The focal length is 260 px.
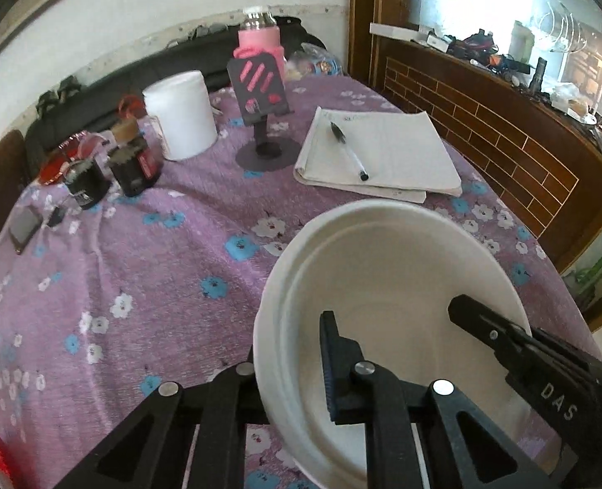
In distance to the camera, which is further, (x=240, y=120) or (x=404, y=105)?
(x=404, y=105)

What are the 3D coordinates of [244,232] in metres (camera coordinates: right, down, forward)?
(-0.045, -0.010, 0.202)

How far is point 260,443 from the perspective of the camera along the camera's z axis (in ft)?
0.40

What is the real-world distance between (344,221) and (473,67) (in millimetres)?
880

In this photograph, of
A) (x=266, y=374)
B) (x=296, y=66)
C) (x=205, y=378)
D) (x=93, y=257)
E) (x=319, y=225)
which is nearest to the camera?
(x=266, y=374)

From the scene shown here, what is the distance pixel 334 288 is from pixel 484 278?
9.9cm

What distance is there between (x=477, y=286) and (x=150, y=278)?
25.5cm

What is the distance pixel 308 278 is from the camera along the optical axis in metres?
0.12

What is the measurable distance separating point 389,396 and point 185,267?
7.48 inches

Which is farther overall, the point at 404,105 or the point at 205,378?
the point at 404,105

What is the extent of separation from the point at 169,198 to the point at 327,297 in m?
0.21

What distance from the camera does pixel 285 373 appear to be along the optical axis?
0.240 ft

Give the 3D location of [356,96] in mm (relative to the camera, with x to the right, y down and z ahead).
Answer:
(102, -279, 412)

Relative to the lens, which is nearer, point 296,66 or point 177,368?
point 177,368

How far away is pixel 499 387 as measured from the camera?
0.10 meters

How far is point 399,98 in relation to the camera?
973 mm

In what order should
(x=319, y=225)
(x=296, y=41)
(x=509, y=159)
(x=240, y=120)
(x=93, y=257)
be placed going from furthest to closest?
(x=296, y=41) → (x=509, y=159) → (x=240, y=120) → (x=93, y=257) → (x=319, y=225)

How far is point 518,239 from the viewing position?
197 mm

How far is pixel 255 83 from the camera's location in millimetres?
239

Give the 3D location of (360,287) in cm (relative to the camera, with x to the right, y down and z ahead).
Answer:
(3.6, 2.6, 15.1)

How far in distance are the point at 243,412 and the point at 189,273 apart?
158mm

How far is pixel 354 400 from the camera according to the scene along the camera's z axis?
0.07m

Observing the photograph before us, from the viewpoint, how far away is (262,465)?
0.368 feet
